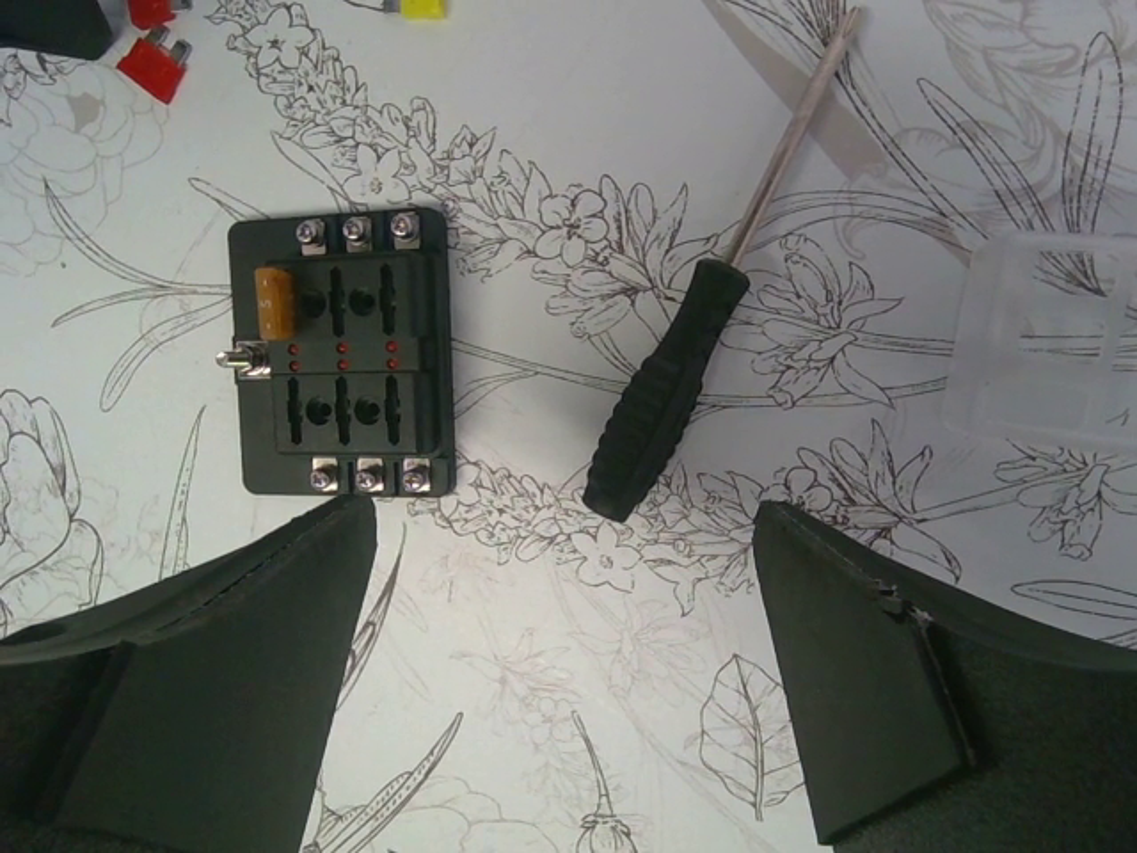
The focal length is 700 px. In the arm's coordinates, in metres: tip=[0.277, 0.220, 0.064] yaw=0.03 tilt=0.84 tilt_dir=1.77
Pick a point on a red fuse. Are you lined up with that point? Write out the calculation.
Red fuse: at (155, 66)
Spot straight below the gripper: (582, 487)
Error right in the picture ≈ -0.138 m
Error up in the picture ≈ 0.128 m
Picture right, in the arm's axes = (cos(yaw), sin(yaw)) = (cos(0.03), sin(0.03)) = (1.000, 0.030)
Picture up, in the arm's axes = (-sin(yaw), cos(yaw)) = (-0.030, 1.000)
Move = error right × picture right + error up × picture up = -0.138 × (1.000, 0.030) + 0.128 × (-0.030, 1.000) = (-0.142, 0.124) m
New position = tip + move = (0.277, 0.220) + (-0.142, 0.124) = (0.135, 0.344) m
Length of the move = √((-0.142)² + 0.124²) = 0.189 m
Lined up (within 0.02 m)? 0.189 ≥ 0.02, so no
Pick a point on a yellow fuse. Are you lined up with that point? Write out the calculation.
Yellow fuse: at (274, 283)
Spot straight below the gripper: (582, 487)
Error right in the picture ≈ -0.081 m
Error up in the picture ≈ 0.055 m
Picture right, in the arm's axes = (cos(yaw), sin(yaw)) = (cos(0.03), sin(0.03)) = (1.000, 0.030)
Picture up, in the arm's axes = (-sin(yaw), cos(yaw)) = (-0.030, 1.000)
Move = error right × picture right + error up × picture up = -0.081 × (1.000, 0.030) + 0.055 × (-0.030, 1.000) = (-0.083, 0.053) m
New position = tip + move = (0.277, 0.220) + (-0.083, 0.053) = (0.194, 0.273) m
Length of the move = √((-0.083)² + 0.053²) = 0.098 m
Lined up (within 0.02 m)? 0.098 ≥ 0.02, so no
